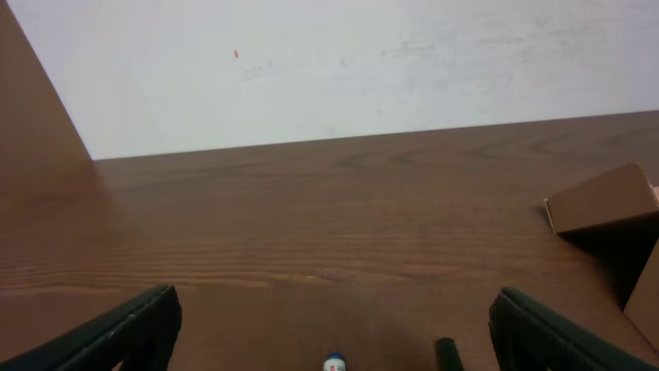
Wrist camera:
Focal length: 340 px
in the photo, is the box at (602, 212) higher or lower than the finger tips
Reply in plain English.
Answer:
In the photo, the box at (602, 212) appears higher than the finger tips.
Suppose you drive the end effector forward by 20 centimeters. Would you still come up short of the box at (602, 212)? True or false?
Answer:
false
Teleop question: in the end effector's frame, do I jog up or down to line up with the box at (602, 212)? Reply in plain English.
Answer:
For pointing at the box at (602, 212), the required vertical shift in gripper coordinates is down.
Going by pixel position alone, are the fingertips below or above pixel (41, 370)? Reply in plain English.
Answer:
The fingertips appear above pixel (41, 370) in the picture.
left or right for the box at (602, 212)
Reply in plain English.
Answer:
Compared with the jaws, the box at (602, 212) is off to the right.
